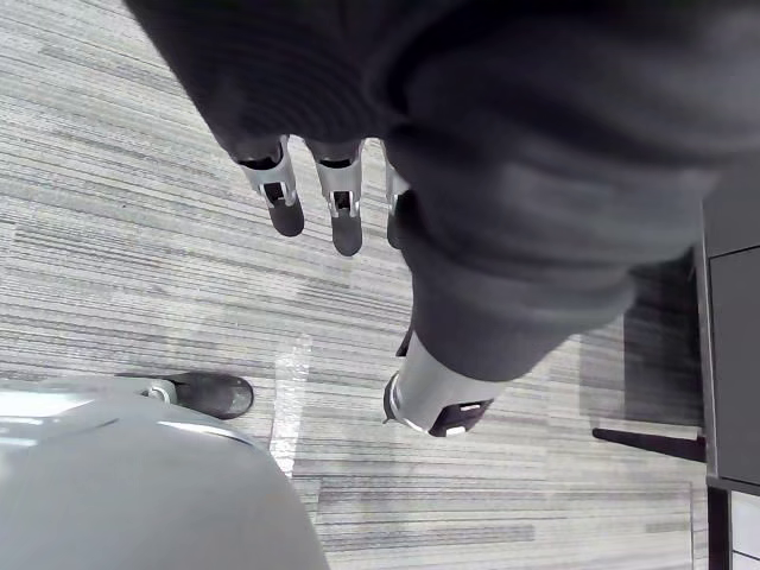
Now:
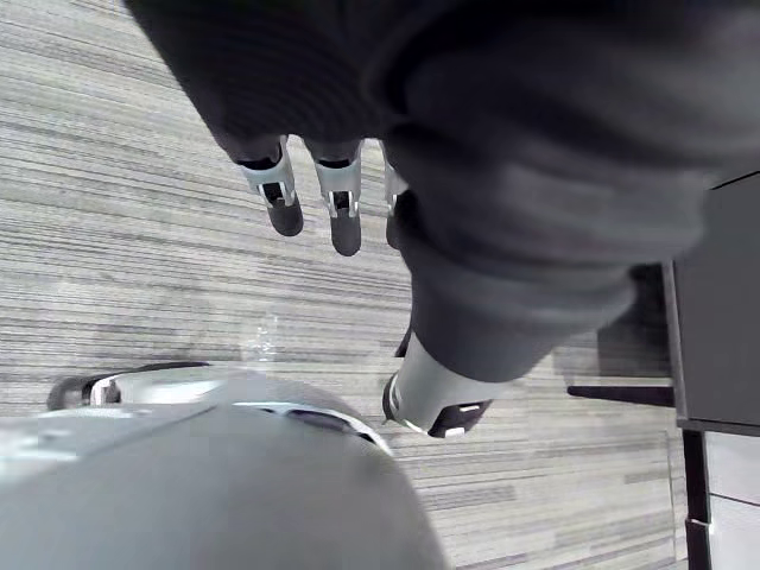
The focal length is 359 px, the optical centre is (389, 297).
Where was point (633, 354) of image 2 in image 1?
[662, 399]
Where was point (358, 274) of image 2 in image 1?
[390, 301]
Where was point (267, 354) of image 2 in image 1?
[300, 374]
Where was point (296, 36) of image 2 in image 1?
on the gripper
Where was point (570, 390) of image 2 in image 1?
[595, 432]
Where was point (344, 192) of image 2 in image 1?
on the gripper
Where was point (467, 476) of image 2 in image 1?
[485, 513]
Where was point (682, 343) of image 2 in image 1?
[718, 397]
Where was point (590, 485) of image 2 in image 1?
[610, 531]
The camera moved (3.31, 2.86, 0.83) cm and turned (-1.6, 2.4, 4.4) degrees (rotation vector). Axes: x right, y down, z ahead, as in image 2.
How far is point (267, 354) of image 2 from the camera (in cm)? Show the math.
In image 1: (300, 374)
Lens distortion: small
Without the rotation = (300, 374) rotated by (1.6, -2.4, -4.4) degrees = (290, 372)
Disparity in x = 290 - 267 = 23 px
Pixels from centre = 290 - 389 = -99 px
Depth = (focal length * move right - pixels from centre * move ahead) / disparity = (359 * 3.31 - (-99) * 0.83) / 23 = (1188.29 - (-82.17)) / 23 = 1270.46 / 23 = 55.2 cm
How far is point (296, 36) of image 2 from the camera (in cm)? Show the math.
In image 1: it moves with the camera, so can't triangulate
Depth by eye: about 6.1 cm
